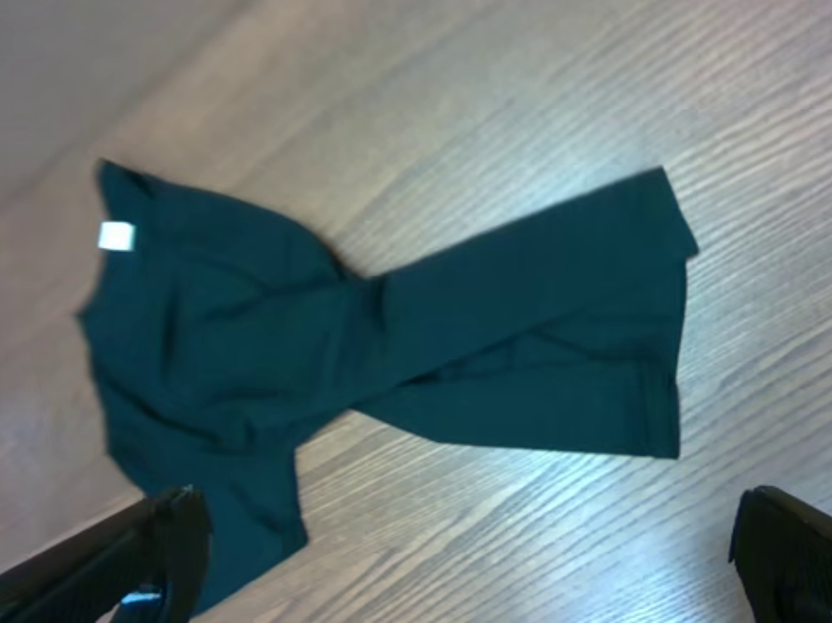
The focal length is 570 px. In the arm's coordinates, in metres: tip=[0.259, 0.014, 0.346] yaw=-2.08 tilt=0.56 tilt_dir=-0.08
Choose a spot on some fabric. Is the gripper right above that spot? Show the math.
Fabric: at (501, 346)
Where the gripper would land: (587, 386)
Offset right in the picture ~ -0.070 m
Offset up in the picture ~ 0.031 m
Picture right, in the arm's axes = (cos(yaw), sin(yaw)) = (cos(-2.08), sin(-2.08)) = (-0.487, -0.873)
Picture up, in the arm's axes = (-sin(yaw), cos(yaw)) = (0.873, -0.487)
Move = offset right * picture right + offset up * picture up = -0.070 * (-0.487, -0.873) + 0.031 * (0.873, -0.487) = (0.061, 0.046) m
Target = tip + move = (0.259, 0.014) + (0.061, 0.046) = (0.320, 0.060) m
Distance to move = sqrt(0.061**2 + 0.046**2) = 0.076 m
Lined up (within 0.02 m)? 0.076 >= 0.02, so no
